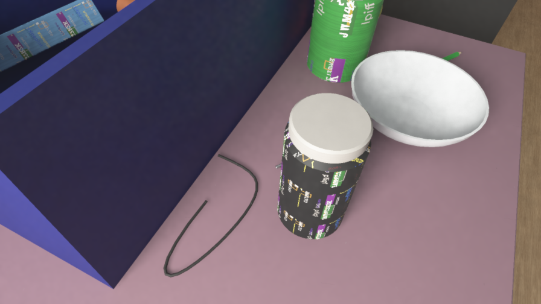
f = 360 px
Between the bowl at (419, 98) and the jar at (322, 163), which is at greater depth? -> the bowl
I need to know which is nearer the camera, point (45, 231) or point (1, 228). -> point (45, 231)
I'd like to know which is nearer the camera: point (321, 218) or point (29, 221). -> point (29, 221)
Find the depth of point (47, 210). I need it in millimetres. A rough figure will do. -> 229mm
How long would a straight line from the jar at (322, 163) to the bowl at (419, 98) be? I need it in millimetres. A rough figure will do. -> 306mm
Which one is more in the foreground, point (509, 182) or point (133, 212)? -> point (133, 212)
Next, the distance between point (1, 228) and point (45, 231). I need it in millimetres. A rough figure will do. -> 152mm
